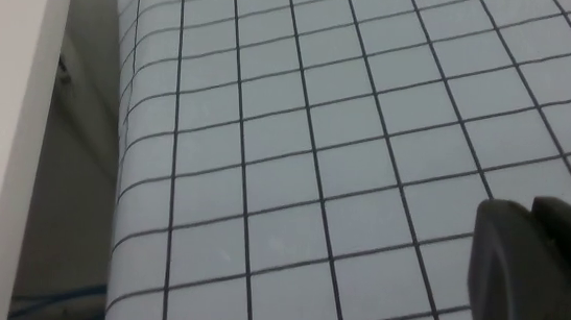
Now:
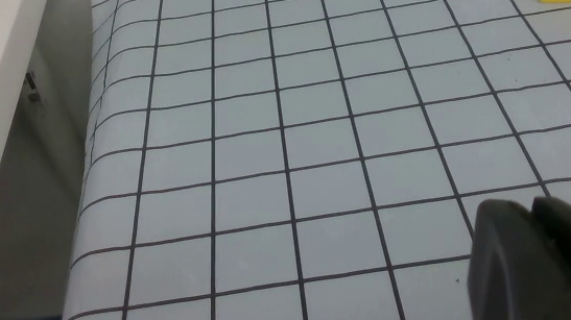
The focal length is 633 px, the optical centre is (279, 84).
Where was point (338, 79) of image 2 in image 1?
[361, 56]
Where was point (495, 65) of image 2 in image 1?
[517, 36]
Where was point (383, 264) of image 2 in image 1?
[409, 240]
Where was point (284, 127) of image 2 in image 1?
[310, 107]
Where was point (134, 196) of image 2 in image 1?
[168, 179]
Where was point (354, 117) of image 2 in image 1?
[378, 94]
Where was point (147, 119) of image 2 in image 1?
[177, 102]
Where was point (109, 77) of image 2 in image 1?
[137, 61]
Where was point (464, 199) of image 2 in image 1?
[487, 174]
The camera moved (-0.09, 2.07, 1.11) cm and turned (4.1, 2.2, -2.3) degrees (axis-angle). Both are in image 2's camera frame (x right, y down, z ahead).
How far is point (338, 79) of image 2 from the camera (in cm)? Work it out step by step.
Match in image 1: (361, 56)
Lens distortion: small
Corrected for the turn = (361, 56) rotated by (-4.1, -2.2, 2.3) degrees = (337, 104)
Parallax in y = 104 - 79 = 25 px
Pixels from centre = 104 - 84 = 20 px
Depth = (focal length · move down - pixels from centre · move ahead) / parallax = (633 · 2.07 - 20 · 1.11) / 25 = (1310.31 - 22.2) / 25 = 1288.11 / 25 = 51.5 cm
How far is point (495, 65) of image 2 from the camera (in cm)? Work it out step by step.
Match in image 1: (517, 36)
Lens distortion: small
Corrected for the turn = (517, 36) rotated by (-4.1, -2.2, 2.3) degrees = (490, 91)
Parallax in y = 91 - 65 = 26 px
Pixels from centre = 91 - 84 = 7 px
Depth = (focal length · move down - pixels from centre · move ahead) / parallax = (633 · 2.07 - 7 · 1.11) / 26 = (1310.31 - 7.77) / 26 = 1302.54 / 26 = 50.1 cm
